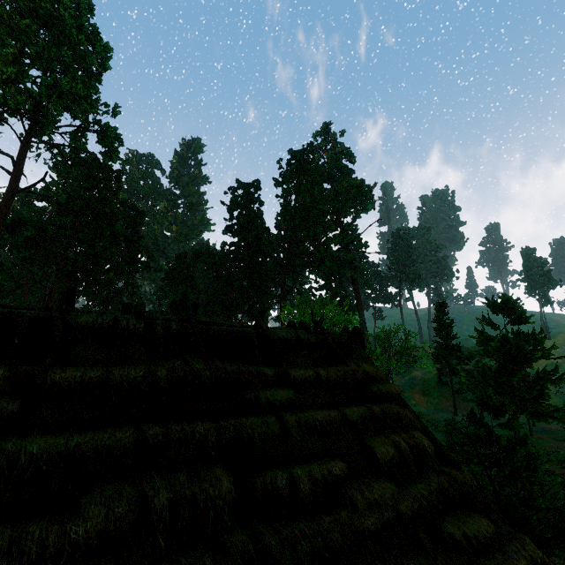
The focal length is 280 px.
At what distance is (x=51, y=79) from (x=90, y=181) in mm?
11251

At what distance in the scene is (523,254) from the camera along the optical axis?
244 ft

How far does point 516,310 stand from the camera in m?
24.5

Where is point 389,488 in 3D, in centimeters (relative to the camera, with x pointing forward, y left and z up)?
(453, -172, -331)

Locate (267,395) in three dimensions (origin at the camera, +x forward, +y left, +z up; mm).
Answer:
(5078, 278, -2039)

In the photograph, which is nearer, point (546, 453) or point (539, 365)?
point (546, 453)

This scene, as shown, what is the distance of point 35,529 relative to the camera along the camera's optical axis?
8.57ft

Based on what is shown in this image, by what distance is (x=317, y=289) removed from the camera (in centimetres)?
5938

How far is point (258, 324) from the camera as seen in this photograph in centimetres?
737

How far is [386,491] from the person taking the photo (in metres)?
4.44

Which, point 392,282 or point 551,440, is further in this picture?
point 392,282

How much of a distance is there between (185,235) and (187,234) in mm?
581

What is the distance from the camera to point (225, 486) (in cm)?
354

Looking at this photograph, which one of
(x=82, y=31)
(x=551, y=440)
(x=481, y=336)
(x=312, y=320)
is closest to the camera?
(x=312, y=320)

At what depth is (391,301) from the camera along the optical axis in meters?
72.6

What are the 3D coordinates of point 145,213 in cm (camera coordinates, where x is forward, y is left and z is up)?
(4447, 2161, 1091)

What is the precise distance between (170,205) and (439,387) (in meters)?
69.8

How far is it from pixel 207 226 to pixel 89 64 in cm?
4480

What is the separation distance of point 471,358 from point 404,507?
43555mm

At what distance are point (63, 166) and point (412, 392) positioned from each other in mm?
61775

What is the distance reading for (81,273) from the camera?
34250 millimetres

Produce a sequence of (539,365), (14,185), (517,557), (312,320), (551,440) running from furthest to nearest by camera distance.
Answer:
(539,365)
(14,185)
(551,440)
(312,320)
(517,557)

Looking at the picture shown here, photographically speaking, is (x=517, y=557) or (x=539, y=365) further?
(x=539, y=365)
